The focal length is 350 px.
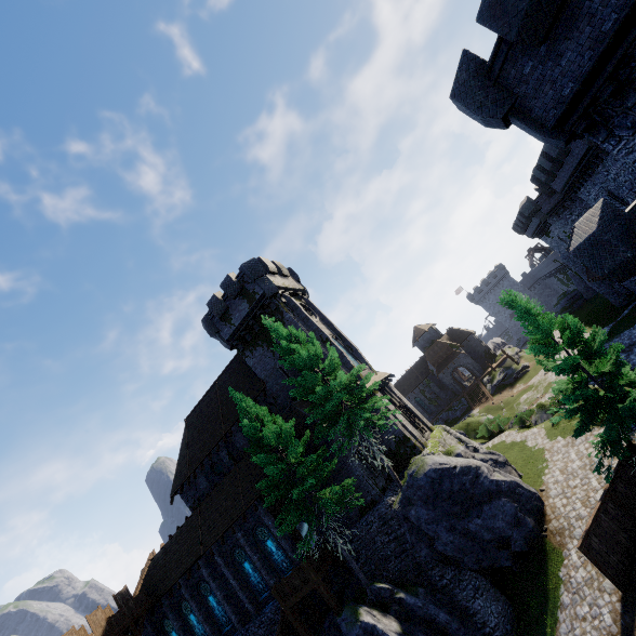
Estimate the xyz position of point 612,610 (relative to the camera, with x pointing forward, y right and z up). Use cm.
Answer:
(1308, 1124, -1117)

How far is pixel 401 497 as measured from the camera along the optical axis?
18.7 meters

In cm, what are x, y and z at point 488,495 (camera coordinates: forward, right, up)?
(1838, 909, -950)

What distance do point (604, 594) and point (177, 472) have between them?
32.4m

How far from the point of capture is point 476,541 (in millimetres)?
17863

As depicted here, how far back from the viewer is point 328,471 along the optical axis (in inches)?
856

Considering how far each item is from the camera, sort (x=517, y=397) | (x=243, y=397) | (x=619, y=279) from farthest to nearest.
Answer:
(x=517, y=397)
(x=243, y=397)
(x=619, y=279)

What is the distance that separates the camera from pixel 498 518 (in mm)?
17680

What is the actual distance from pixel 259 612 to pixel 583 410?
2603cm

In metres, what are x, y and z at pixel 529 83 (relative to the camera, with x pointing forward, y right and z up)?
(9.35, 5.79, 6.42)

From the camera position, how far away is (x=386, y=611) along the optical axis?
59.7ft

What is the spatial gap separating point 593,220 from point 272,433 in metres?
18.2

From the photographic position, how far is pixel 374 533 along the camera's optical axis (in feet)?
70.8

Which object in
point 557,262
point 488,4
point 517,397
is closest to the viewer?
point 488,4

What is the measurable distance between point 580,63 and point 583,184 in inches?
1012

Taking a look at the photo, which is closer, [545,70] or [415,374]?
[545,70]

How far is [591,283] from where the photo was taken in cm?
4557

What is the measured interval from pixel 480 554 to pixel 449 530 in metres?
2.08

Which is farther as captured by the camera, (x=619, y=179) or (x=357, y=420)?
(x=619, y=179)

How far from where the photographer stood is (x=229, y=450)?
30750 millimetres

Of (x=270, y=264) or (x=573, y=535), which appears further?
(x=270, y=264)

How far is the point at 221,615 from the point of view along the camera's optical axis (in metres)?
27.5

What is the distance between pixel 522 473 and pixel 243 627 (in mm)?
23543
